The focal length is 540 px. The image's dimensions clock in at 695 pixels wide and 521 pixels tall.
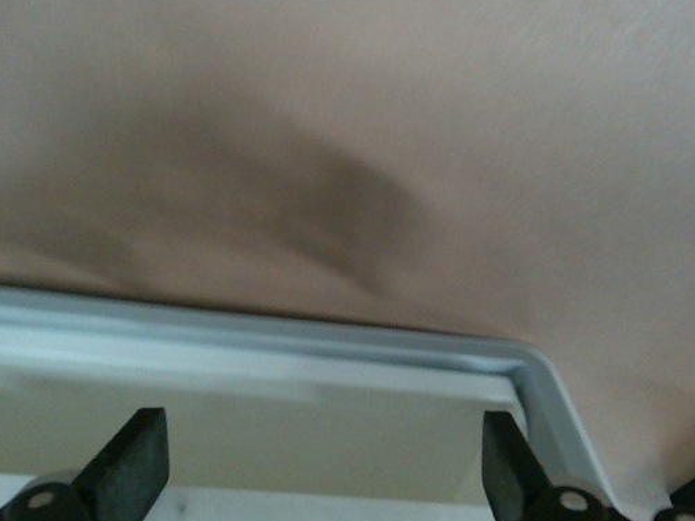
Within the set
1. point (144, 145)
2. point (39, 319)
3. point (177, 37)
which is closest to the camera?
point (177, 37)

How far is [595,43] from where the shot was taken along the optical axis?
0.509 feet

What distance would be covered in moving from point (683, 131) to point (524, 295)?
0.08m

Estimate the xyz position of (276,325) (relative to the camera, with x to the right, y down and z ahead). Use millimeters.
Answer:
(-28, 26, 214)

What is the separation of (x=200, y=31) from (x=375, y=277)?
0.11 metres

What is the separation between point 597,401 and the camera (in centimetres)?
25.3

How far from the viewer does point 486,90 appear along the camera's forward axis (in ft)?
0.54

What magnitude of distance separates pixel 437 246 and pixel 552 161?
5.0 cm

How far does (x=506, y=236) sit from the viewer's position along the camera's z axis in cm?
19.8

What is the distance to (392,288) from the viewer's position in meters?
0.21

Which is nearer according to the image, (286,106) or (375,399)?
(286,106)

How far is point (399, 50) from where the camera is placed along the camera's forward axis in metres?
0.16

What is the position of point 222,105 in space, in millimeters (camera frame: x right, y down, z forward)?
(-40, -50, 169)

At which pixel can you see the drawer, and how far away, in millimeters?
(190, 342), 207 millimeters

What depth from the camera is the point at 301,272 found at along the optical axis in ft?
0.69

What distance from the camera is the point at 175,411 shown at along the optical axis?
215mm

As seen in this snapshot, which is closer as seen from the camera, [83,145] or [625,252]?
[83,145]

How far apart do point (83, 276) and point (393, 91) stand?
0.14 metres
